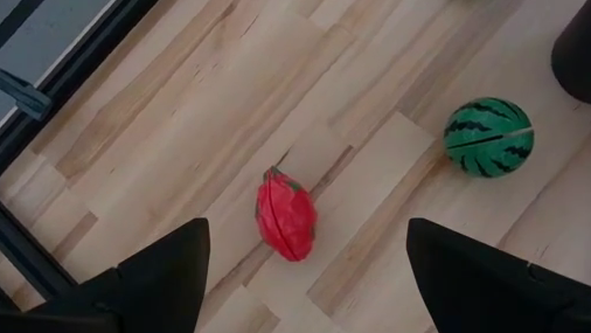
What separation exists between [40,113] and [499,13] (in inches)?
16.84

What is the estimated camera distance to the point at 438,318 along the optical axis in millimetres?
92

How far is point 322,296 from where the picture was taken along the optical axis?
322 millimetres

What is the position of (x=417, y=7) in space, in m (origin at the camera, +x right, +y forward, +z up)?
(0.113, 0.358, 0.147)

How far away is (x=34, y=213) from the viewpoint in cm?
34.5

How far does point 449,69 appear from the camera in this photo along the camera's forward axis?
34.7cm

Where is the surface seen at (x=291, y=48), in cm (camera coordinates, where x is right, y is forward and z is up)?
(-0.4, 35.7, 11.0)

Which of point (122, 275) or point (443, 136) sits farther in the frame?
point (443, 136)

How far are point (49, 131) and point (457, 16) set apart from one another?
40.1 cm

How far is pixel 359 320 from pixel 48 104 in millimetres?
336

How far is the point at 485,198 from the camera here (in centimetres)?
32.9

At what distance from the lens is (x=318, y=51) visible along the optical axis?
356mm

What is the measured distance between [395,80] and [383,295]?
0.189m

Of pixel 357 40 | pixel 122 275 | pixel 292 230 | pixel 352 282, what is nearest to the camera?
pixel 122 275

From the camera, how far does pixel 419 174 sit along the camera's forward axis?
0.334 metres

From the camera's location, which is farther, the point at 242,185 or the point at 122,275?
the point at 242,185

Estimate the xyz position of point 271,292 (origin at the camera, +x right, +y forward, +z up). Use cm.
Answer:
(-2.1, 32.4, -10.9)

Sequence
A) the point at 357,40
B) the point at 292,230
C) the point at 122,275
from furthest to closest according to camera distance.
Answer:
the point at 357,40, the point at 292,230, the point at 122,275

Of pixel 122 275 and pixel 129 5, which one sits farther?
pixel 129 5

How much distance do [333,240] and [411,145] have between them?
0.354ft

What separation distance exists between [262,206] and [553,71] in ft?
0.923

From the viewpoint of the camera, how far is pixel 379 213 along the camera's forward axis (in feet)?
1.085

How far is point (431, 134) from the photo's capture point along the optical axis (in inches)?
13.34
